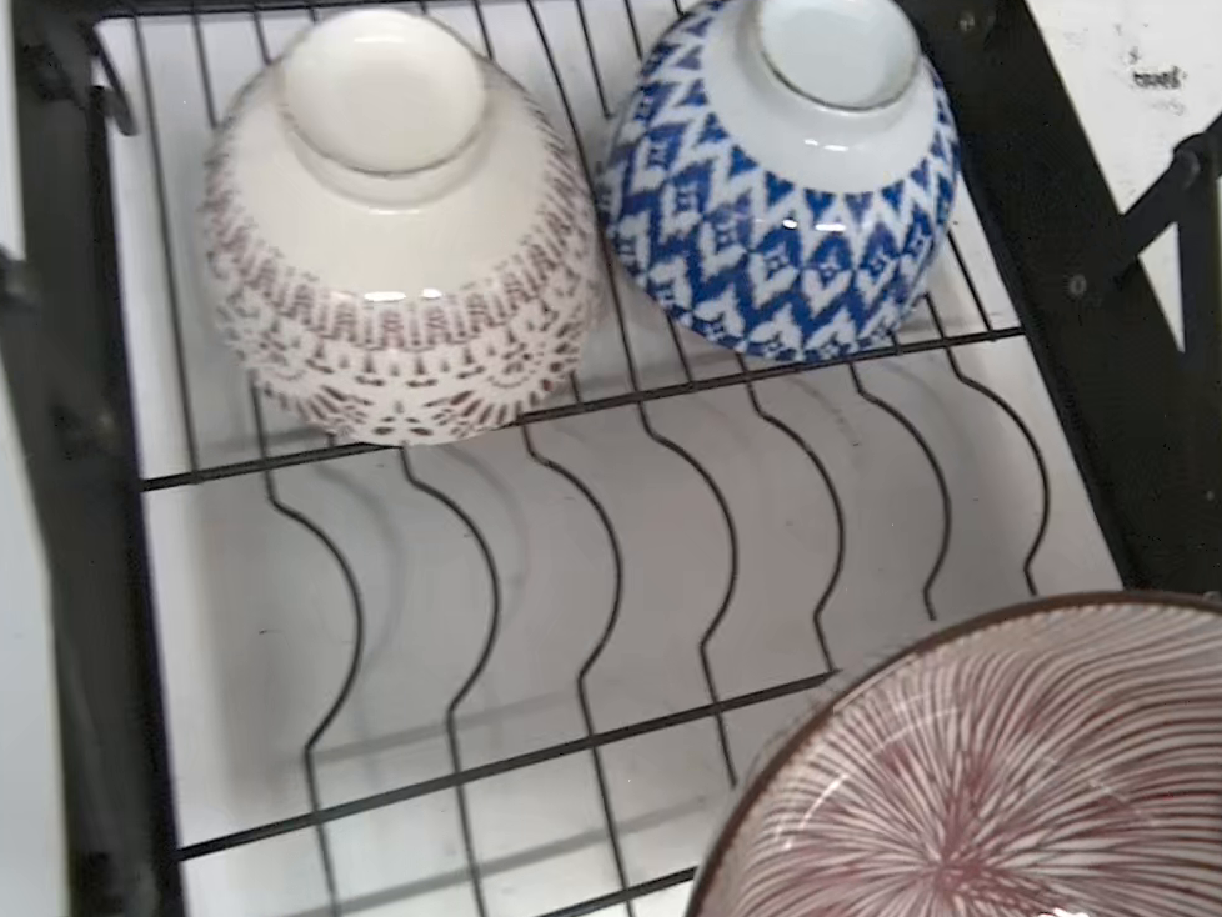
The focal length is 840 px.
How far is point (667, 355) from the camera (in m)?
0.280
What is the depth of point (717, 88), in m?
0.229
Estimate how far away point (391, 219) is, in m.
0.198
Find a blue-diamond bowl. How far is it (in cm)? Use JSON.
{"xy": [782, 190], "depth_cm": 22.7}
